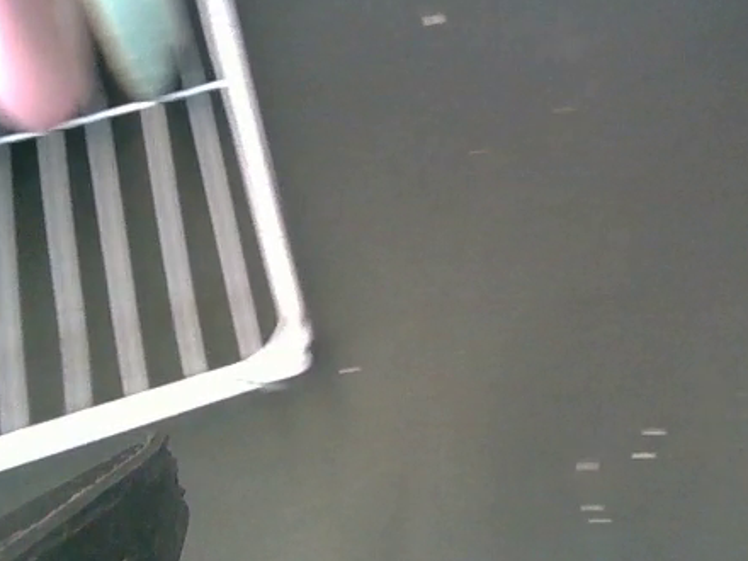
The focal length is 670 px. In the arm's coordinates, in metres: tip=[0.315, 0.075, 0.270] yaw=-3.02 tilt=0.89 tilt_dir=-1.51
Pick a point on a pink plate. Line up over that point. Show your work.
Pink plate: at (11, 16)
Going straight down, the gripper lands at: (452, 535)
Offset right in the image ~ -0.217 m
Offset up in the image ~ 0.220 m
Image right, in the arm's axes = (cos(yaw), sin(yaw)) = (cos(-3.02), sin(-3.02)) = (-0.993, -0.121)
Image up, in the arm's axes = (-sin(yaw), cos(yaw)) = (0.121, -0.993)
Move = offset right * image right + offset up * image up = -0.217 * (-0.993, -0.121) + 0.220 * (0.121, -0.993) = (0.242, -0.192) m
Target = tip + move = (0.315, 0.075) + (0.242, -0.192) = (0.557, -0.117) m
Distance to move = sqrt(0.242**2 + (-0.192)**2) = 0.309 m
Already lined up (within 0.02 m)? 0.309 >= 0.02, so no
